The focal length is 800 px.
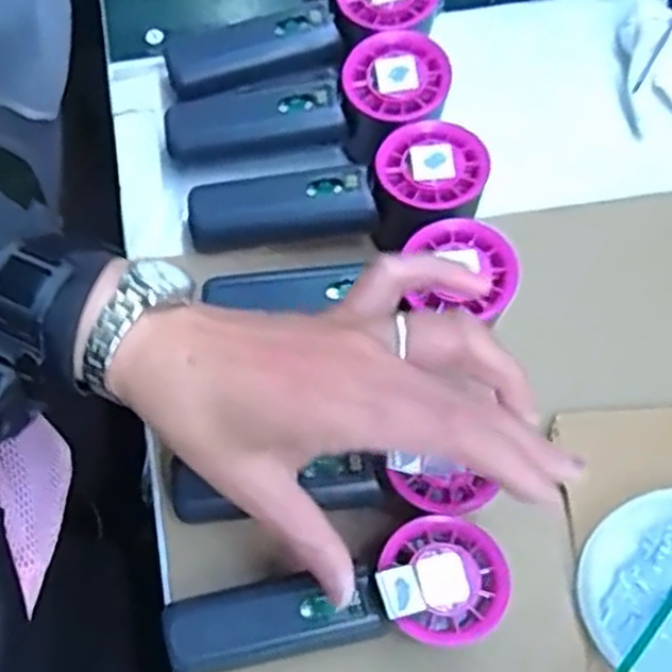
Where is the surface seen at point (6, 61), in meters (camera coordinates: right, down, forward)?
(-0.315, -0.261, 0.750)

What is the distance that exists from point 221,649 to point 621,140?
401mm

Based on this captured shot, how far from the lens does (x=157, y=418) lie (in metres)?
0.312

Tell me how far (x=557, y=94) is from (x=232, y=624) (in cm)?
40.1

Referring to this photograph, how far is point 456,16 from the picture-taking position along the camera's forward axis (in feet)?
1.828

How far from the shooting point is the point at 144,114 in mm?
497

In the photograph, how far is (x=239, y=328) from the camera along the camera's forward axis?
1.076 ft

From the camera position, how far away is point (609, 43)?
1.830 feet

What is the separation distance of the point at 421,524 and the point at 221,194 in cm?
21.2

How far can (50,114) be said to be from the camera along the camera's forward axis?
2.672ft

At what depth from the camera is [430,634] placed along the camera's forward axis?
351 mm

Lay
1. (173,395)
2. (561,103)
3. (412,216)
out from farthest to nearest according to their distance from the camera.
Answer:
(561,103), (412,216), (173,395)

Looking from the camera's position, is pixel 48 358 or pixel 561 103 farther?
pixel 561 103

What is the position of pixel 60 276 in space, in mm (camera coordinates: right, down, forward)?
(-115, -25, 321)

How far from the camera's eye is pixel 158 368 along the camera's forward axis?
1.021 ft

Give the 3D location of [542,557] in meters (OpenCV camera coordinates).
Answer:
(0.103, 0.114, 0.419)

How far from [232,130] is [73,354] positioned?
19.8cm

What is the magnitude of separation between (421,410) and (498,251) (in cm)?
15.2

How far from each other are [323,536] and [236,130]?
0.250 meters

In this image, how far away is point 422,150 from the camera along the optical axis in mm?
445

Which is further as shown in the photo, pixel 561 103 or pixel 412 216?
pixel 561 103

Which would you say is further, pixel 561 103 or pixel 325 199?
pixel 561 103

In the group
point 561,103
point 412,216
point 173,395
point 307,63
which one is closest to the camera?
point 173,395
